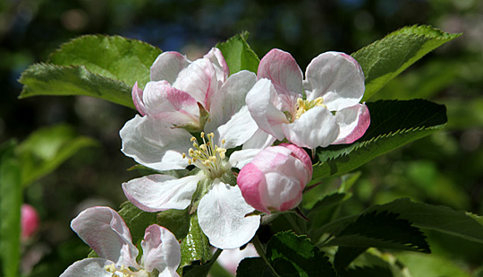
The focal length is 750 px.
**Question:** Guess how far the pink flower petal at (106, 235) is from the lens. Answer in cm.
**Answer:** That's 21.7 cm.

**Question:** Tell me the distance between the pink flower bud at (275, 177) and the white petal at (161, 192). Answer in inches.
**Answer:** I'd say 1.5 in.

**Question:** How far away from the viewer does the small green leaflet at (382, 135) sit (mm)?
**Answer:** It's about 206 mm away.

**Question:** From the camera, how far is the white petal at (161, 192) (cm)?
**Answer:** Estimated at 21.8 cm.

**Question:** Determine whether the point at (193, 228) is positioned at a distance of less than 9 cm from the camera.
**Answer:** No.

